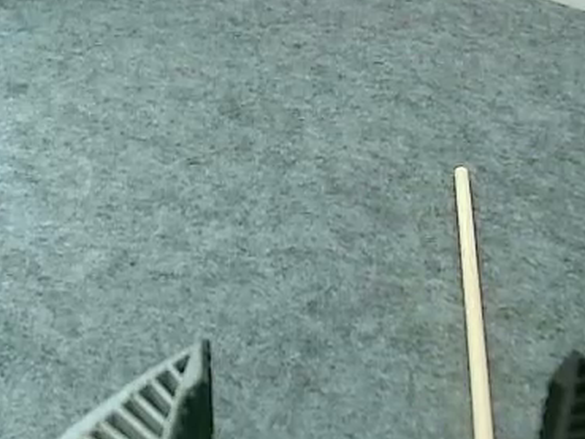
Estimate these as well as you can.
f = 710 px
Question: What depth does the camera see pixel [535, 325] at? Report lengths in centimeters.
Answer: 25.4 centimeters

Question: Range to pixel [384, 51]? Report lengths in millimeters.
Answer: 364 millimeters

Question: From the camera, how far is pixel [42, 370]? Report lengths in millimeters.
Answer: 217 millimeters

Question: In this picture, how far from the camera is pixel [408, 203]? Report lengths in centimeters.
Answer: 28.9 centimeters

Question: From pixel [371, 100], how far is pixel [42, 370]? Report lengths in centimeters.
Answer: 19.2 centimeters

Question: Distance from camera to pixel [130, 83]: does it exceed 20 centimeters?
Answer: yes

